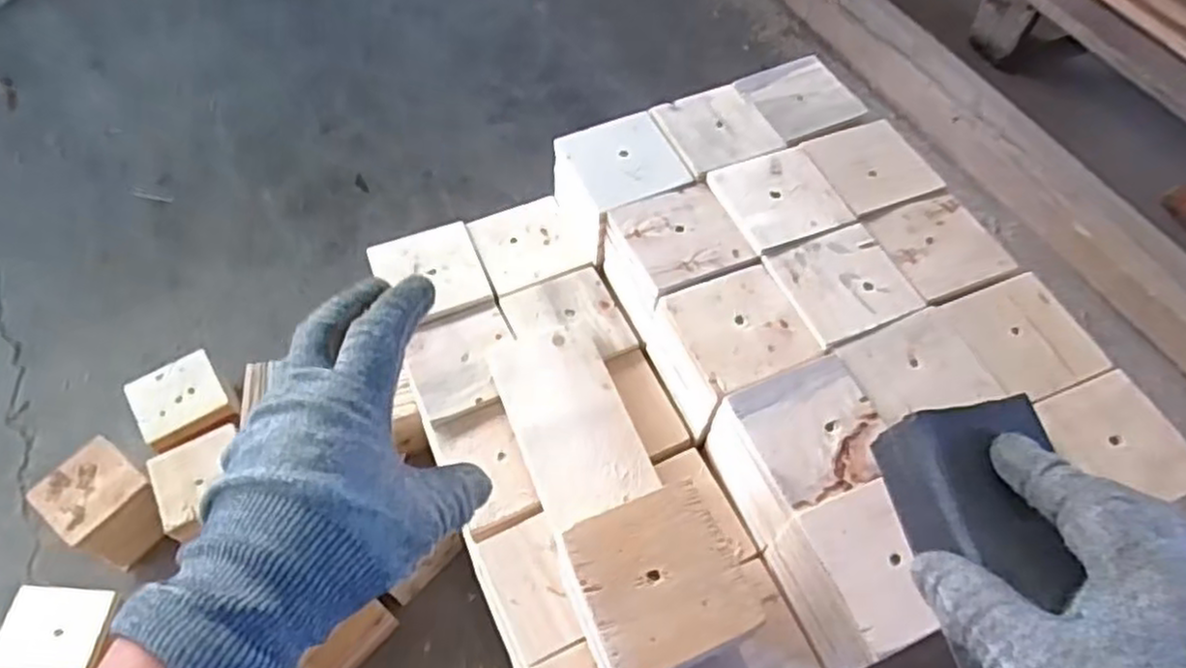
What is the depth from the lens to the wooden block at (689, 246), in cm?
60.9
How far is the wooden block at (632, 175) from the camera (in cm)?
65.3
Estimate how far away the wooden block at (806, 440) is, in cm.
52.2
